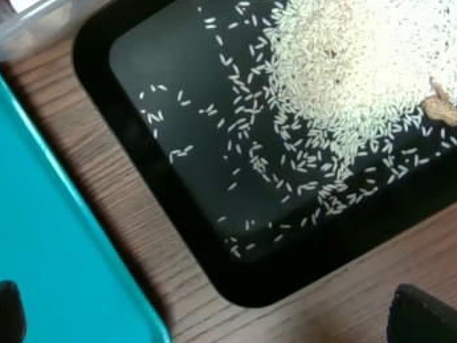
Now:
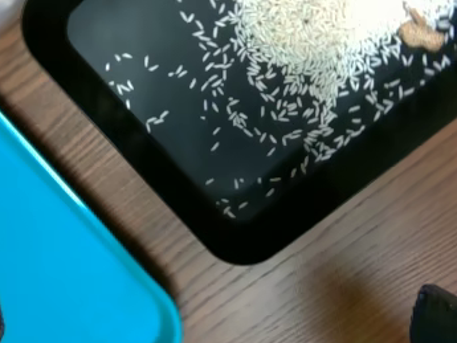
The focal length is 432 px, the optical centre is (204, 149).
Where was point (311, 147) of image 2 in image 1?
[324, 200]
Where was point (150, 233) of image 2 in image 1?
[155, 261]
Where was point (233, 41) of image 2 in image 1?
[266, 89]
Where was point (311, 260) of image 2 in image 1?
[308, 309]
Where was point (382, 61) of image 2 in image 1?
[402, 128]
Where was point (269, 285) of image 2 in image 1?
[263, 328]
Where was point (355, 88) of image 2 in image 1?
[374, 150]
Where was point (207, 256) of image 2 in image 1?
[208, 291]
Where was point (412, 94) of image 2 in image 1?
[427, 164]
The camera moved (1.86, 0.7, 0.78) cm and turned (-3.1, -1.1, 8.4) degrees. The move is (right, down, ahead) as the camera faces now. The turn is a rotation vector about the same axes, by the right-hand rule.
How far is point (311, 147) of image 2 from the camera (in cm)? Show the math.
Match in image 1: (324, 200)
Lens distortion: small
Corrected for the turn = (324, 200) rotated by (3.1, 1.1, -8.4) degrees = (337, 158)
Parallax in x = 337 − 311 = 26 px
Pixels from centre = 337 − 204 = 133 px
Depth = (focal length × move right − pixels from centre × move ahead) / parallax = (432 × 1.86 − 133 × 0.78) / 26 = (803.52 − 103.74) / 26 = 699.78 / 26 = 26.9 cm
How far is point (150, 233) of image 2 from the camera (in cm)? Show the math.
Match in image 1: (155, 261)
Lens distortion: small
Corrected for the turn = (155, 261) rotated by (3.1, 1.1, -8.4) degrees = (179, 242)
Parallax in x = 179 − 150 = 29 px
Pixels from centre = 179 − 204 = -25 px
Depth = (focal length × move right − pixels from centre × move ahead) / parallax = (432 × 1.86 − (-25) × 0.78) / 29 = (803.52 − (-19.5)) / 29 = 823.02 / 29 = 28.4 cm
